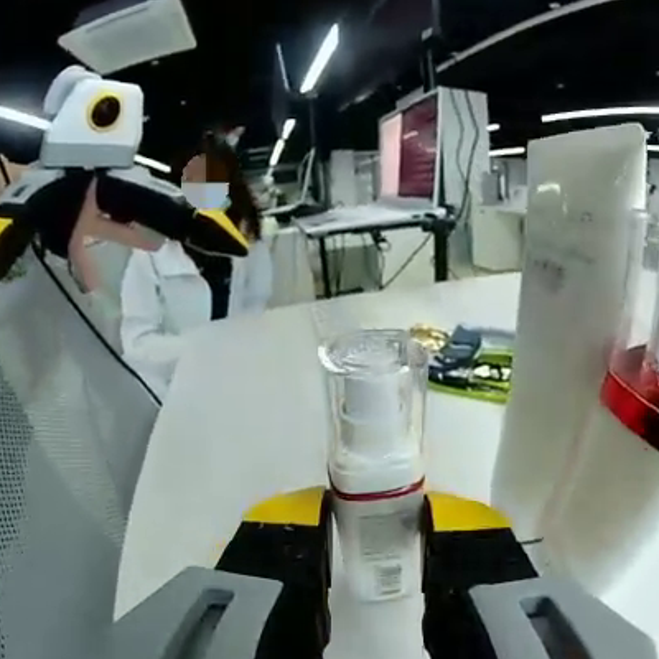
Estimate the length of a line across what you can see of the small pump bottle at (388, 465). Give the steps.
Real span ≈ 2.7 cm
Endpoints: (328, 465), (424, 465)
Apparent span = 424 − 328 = 96 px
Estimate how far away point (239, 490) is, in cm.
19.7
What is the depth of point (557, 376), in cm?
9.7
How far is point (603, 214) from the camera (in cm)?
7.3
